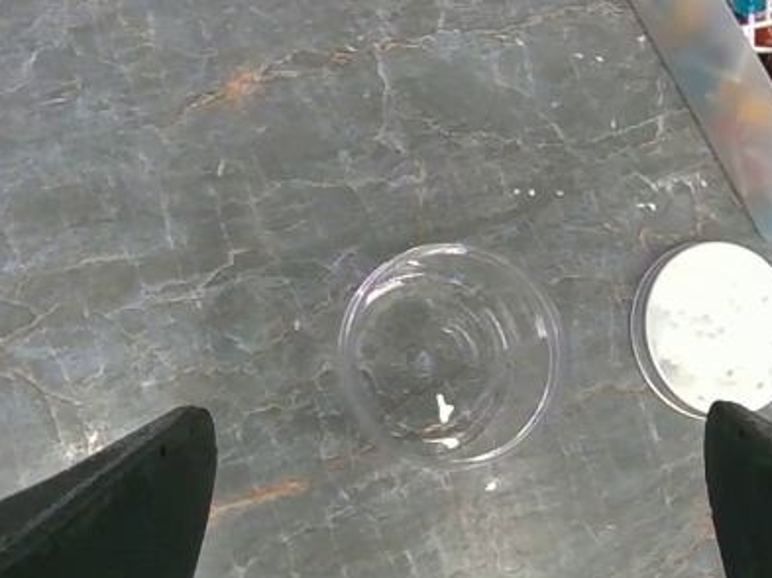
**How far does the bowl at column 450, row 335 lie from the point of view of this shot in centimetres?**
Roughly 36.8 cm.

**Determine whether the bowl at column 450, row 335 is narrower than 5.9 cm.**
No.

